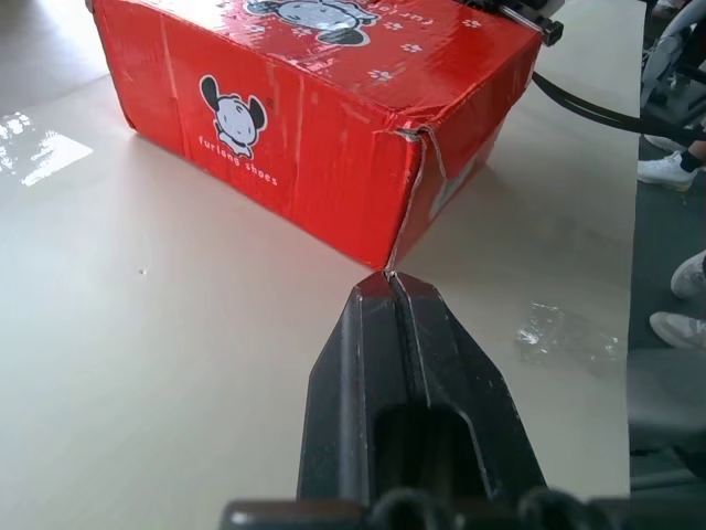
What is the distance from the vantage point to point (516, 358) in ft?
0.647

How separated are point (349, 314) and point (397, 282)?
1.4 centimetres

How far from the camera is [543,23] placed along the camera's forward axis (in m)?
0.240

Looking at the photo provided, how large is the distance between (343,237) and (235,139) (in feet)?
0.234

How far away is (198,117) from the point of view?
0.713 feet

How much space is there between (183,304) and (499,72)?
17.6 centimetres

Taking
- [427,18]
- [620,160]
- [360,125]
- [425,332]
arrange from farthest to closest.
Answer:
[620,160] > [427,18] > [360,125] > [425,332]

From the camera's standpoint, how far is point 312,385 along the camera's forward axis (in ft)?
0.227

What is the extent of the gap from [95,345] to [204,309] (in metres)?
0.043

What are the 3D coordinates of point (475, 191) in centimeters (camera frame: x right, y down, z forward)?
(7.6, -4.7, 27.2)

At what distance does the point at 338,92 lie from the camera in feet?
0.553

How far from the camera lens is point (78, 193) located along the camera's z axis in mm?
222

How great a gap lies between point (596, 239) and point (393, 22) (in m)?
0.171

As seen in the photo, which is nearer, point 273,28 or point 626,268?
point 273,28

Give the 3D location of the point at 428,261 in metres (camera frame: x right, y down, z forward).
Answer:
(0.039, -0.003, 0.227)

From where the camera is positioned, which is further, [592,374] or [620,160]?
[620,160]

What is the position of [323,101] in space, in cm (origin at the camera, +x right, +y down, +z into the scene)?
(-1.2, -6.6, 17.3)

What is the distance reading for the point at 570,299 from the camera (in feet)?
0.738

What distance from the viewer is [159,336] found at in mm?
177

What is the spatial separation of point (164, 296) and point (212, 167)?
0.082 m

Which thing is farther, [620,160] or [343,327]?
[620,160]

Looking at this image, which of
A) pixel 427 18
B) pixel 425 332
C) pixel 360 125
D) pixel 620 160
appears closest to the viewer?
pixel 425 332

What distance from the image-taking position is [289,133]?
0.191m
